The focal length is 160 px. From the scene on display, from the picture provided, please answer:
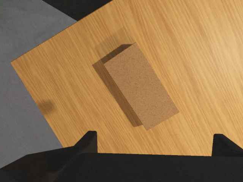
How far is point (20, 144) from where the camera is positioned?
1.496m

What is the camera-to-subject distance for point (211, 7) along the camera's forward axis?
313mm

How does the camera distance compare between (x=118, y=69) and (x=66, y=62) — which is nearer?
(x=118, y=69)

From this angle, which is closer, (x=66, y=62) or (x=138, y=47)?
(x=138, y=47)

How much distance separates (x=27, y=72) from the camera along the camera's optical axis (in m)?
0.396

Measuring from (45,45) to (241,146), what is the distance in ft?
1.672

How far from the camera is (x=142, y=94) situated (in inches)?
12.83

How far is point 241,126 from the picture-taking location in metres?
0.347

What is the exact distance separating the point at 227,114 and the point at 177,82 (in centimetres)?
13.6

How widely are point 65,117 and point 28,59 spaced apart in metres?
0.159

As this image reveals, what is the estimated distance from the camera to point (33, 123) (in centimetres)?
143.8

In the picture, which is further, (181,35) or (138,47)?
(181,35)

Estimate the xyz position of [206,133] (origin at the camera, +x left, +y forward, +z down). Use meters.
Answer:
(-0.198, 0.362, 0.100)

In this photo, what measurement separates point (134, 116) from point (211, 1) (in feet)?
0.964

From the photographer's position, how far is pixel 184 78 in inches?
13.64

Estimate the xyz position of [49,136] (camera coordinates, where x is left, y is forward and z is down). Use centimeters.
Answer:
(61.4, 143.9, 38.9)

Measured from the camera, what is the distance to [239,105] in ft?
1.113
